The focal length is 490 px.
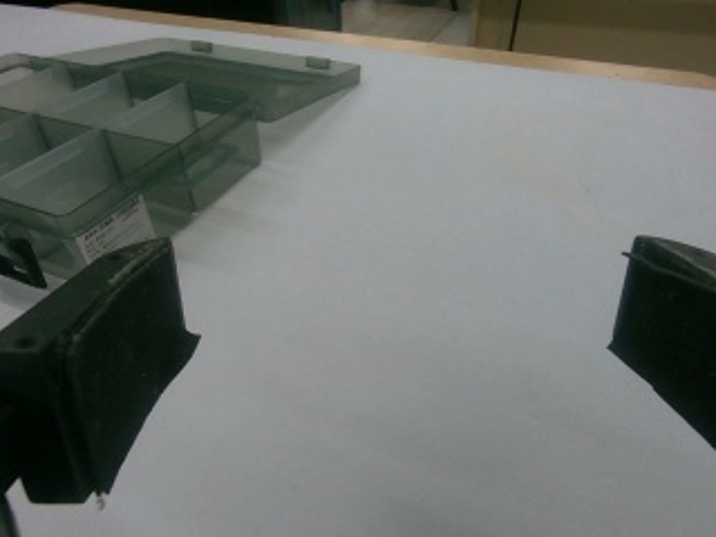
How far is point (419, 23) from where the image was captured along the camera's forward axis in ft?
9.489

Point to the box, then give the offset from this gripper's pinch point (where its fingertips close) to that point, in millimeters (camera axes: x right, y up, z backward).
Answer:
(59, 168), offset (-146, 52, -109)

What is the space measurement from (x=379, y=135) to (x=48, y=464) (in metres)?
0.282

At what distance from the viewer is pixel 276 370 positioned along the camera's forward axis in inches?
7.04

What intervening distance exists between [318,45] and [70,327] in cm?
45.1

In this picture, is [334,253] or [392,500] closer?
[392,500]

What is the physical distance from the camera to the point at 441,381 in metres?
0.173

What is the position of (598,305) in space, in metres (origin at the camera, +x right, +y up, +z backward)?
(0.098, -0.015, -0.197)

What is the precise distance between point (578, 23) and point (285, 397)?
155.5 cm

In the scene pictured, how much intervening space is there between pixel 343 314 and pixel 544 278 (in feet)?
0.292

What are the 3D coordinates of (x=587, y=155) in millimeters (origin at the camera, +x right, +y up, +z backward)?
(138, 68, -289)

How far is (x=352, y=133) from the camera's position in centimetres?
32.1

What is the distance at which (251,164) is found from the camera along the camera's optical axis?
0.285 m

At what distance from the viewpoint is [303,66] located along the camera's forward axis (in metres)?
0.406

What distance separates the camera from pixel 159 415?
0.166 meters

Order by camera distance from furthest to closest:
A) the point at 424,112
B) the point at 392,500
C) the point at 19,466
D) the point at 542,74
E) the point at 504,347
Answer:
the point at 542,74, the point at 424,112, the point at 504,347, the point at 392,500, the point at 19,466

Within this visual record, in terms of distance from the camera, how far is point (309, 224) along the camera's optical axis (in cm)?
24.6

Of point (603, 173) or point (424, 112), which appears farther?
point (424, 112)
